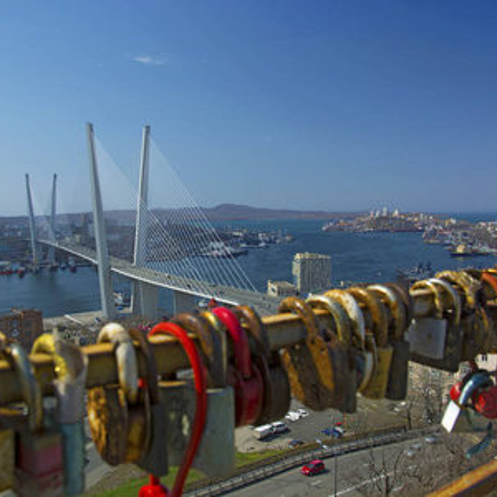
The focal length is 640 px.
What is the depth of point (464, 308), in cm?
48.4
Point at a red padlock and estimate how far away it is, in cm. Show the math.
Position in the image: (242, 371)
Opposite edges: (227, 308), (252, 423)
Apparent span = √((252 − 227)² + (423 − 308)²) = 118 px
Actual span ≈ 8.0 cm
Depth = focal length × actual span ÷ apparent span = 640 × 8.0 ÷ 118 = 43.4 cm
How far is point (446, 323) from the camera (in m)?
0.480
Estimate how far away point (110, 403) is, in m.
0.425
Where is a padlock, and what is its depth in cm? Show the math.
Position in the image: (216, 401)
Opposite edges: (201, 317), (222, 476)
Apparent span = √((222 − 201)² + (476 − 317)²) = 160 px
Actual span ≈ 10.8 cm
Depth = focal length × actual span ÷ apparent span = 640 × 10.8 ÷ 160 = 43.2 cm
